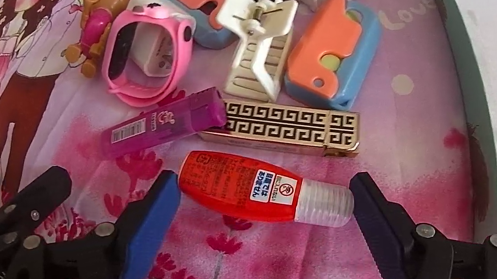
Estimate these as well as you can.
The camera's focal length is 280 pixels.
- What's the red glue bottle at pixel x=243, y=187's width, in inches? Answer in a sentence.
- The span of the red glue bottle at pixel x=243, y=187 from edge to edge is 1.0 in.
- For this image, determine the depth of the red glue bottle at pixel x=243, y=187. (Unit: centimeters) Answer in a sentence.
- From where the picture was taken, the red glue bottle at pixel x=243, y=187 is about 10.7 cm away.
